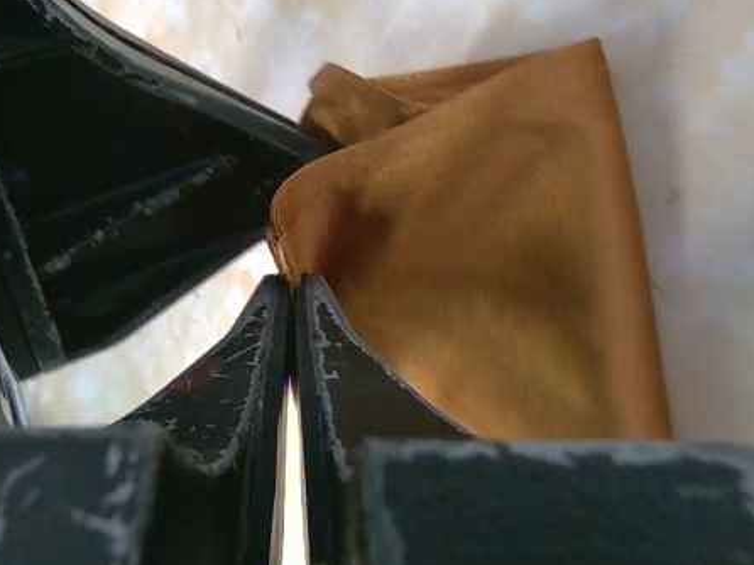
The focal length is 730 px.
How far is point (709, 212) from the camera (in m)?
0.131
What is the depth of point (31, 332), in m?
0.131
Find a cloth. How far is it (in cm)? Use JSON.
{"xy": [460, 222], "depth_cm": 15.3}
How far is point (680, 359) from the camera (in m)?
0.136
